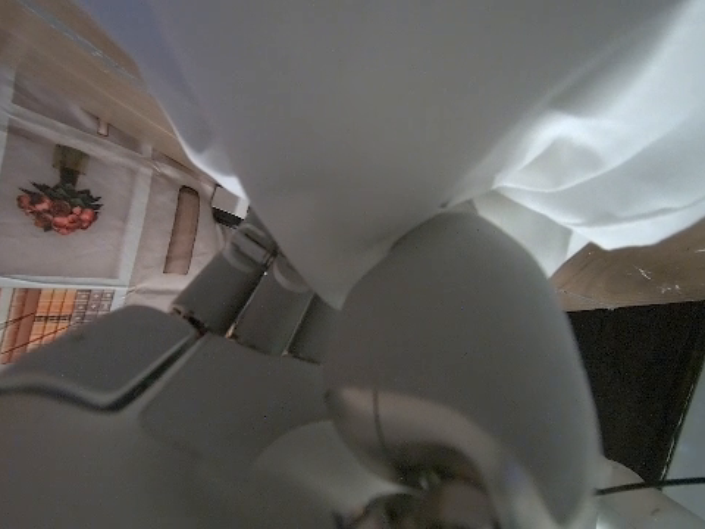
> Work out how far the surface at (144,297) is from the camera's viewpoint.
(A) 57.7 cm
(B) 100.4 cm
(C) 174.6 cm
A
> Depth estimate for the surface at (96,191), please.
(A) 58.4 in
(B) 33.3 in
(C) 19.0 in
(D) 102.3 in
C
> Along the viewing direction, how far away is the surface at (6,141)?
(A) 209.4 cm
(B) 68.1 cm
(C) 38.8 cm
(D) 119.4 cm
C
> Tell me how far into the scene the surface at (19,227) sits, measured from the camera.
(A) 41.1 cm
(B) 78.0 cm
A
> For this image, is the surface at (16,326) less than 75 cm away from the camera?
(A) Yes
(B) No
A
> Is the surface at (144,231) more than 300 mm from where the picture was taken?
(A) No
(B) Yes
B
